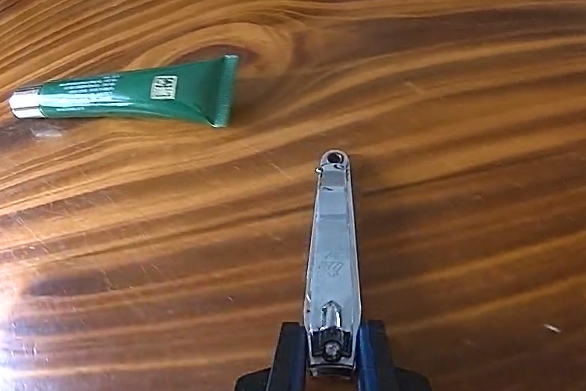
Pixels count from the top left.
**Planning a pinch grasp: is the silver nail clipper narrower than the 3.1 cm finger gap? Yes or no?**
Yes.

